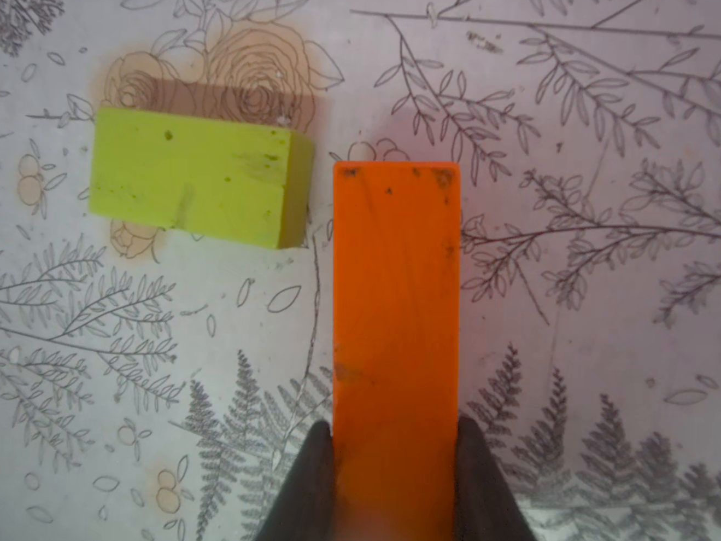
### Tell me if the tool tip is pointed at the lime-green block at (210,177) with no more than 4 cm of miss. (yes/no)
no

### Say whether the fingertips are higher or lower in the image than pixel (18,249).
lower

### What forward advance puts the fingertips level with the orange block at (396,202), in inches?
about 0.4 in

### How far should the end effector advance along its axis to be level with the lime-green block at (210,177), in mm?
about 32 mm

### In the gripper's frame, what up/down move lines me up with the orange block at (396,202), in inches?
2.3 in up

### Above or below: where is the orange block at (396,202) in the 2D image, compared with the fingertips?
above

